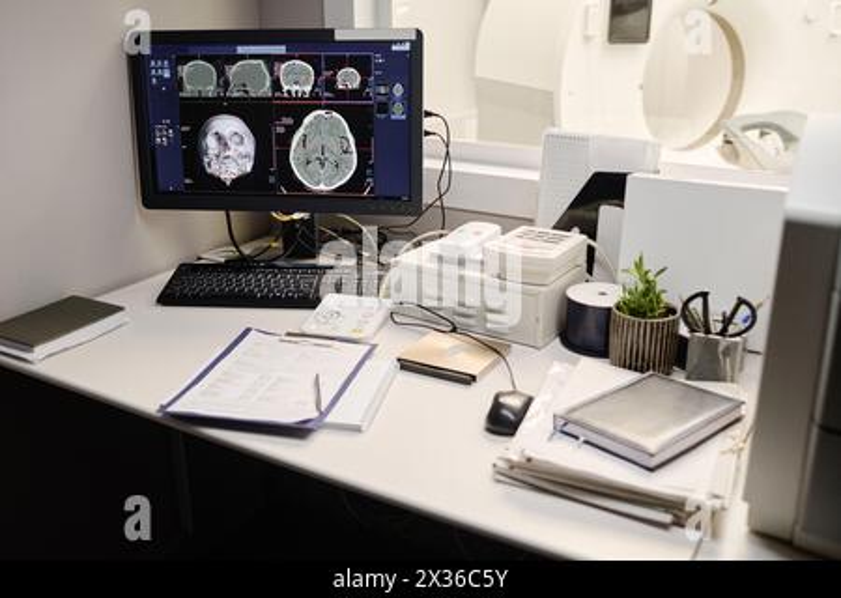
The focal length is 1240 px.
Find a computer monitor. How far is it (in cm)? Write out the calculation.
Pixel: (281, 120)
Edge pixels: (135, 120), (419, 124)
Span in pixels = √((419 - 135)² + (124 - 120)²) = 284 px
Actual span ≈ 50.4 cm
Distance = focal length × actual span / span in pixels = 1240 × 50.4 / 284 = 220.1 cm
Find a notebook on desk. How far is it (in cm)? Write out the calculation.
Pixel: (651, 419)
Edge pixels: (555, 427), (742, 412)
Span in pixels = √((742 - 555)² + (427 - 412)²) = 188 px
Actual span ≈ 25.4 cm
Distance = focal length × actual span / span in pixels = 1240 × 25.4 / 188 = 167.5 cm
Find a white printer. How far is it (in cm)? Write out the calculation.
Pixel: (494, 281)
Edge pixels: (389, 281), (584, 279)
Span in pixels = √((584 - 389)² + (281 - 279)²) = 195 px
Actual span ≈ 31.8 cm
Distance = focal length × actual span / span in pixels = 1240 × 31.8 / 195 = 202.2 cm
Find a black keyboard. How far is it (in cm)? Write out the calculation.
Pixel: (264, 284)
Edge pixels: (163, 288), (382, 279)
Span in pixels = √((382 - 163)² + (288 - 279)²) = 219 px
Actual span ≈ 39.0 cm
Distance = focal length × actual span / span in pixels = 1240 × 39.0 / 219 = 220.8 cm
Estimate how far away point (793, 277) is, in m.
1.494
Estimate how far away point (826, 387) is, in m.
1.493
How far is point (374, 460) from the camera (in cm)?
169.1
